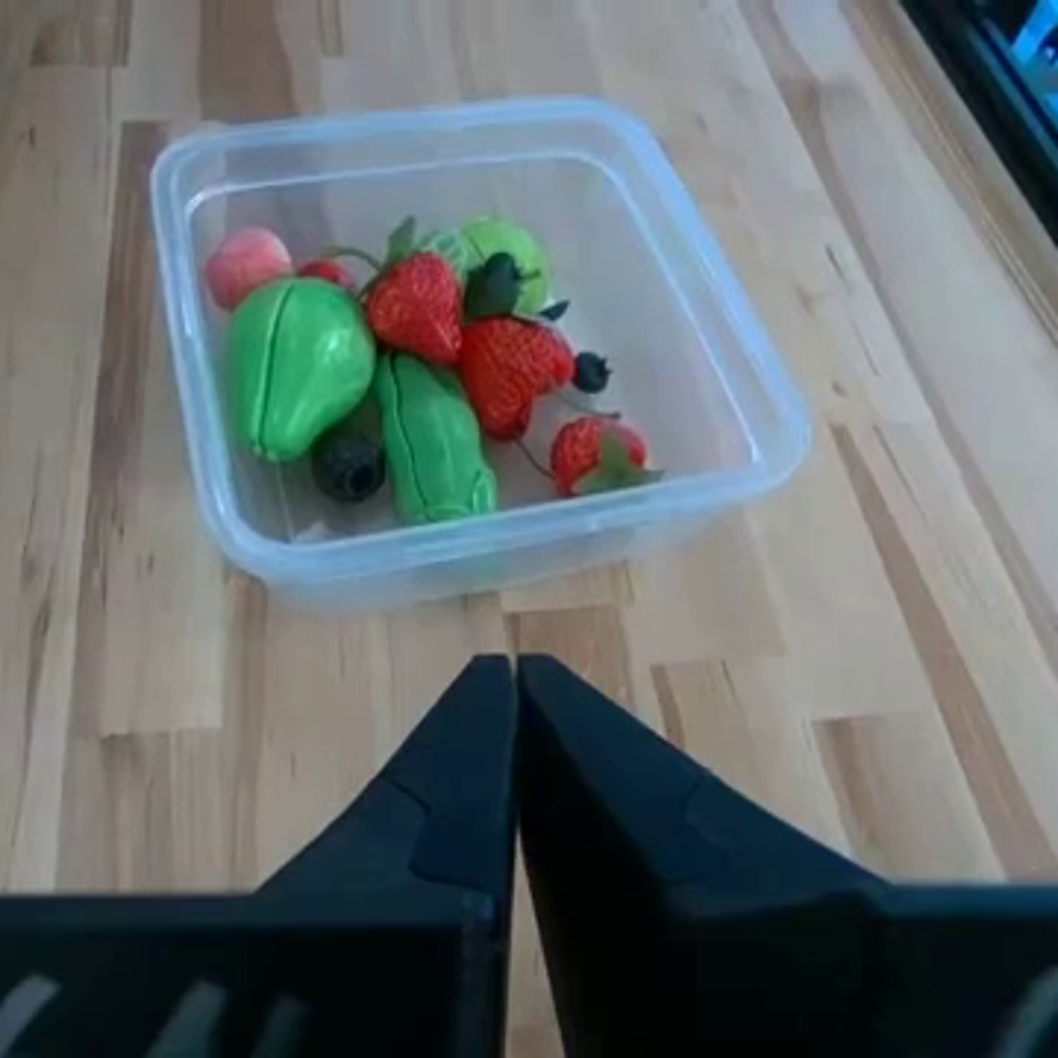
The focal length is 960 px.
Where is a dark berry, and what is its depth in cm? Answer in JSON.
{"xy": [345, 456], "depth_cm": 31.5}
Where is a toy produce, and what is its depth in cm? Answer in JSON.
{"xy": [301, 333], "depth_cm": 30.2}
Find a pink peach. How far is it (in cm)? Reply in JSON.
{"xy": [248, 263], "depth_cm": 32.1}
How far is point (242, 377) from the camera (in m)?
0.302
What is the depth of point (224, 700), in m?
0.285
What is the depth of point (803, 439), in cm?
26.9
